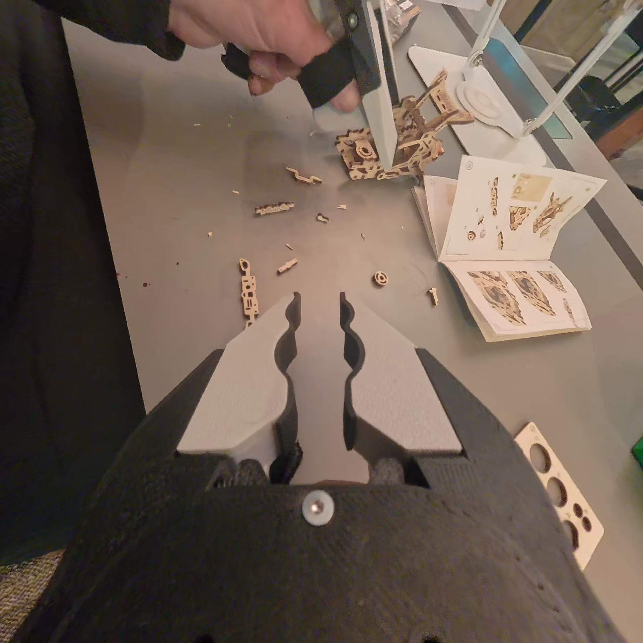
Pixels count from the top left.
Along the camera's viewing axis, the spot at pixel <506, 23> is 2291mm out.
From where the picture was taken, the spot at pixel <181, 264> is about 180mm away.
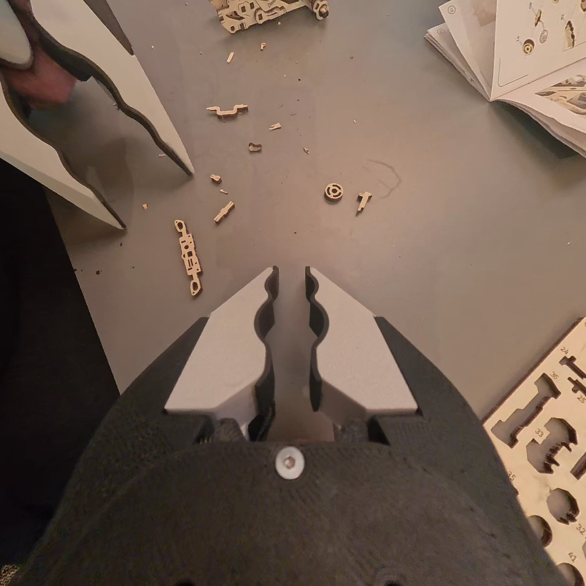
Along the camera's viewing axis, the spot at pixel <396, 28> is 221mm out.
From where the picture was taken, the spot at pixel <571, 334> is about 142mm away.
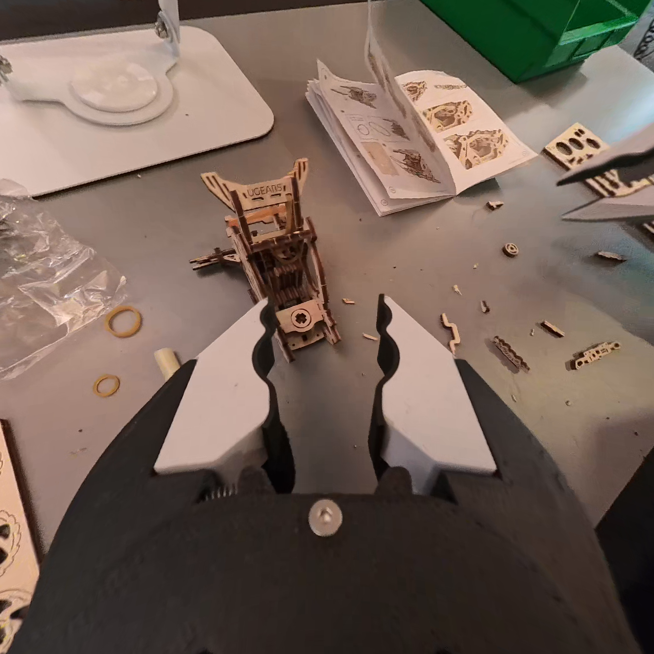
Along the camera's viewing axis, the spot at pixel <72, 224> is 193mm out.
From where the picture was taken, the spot at pixel <486, 368> is about 206mm away.
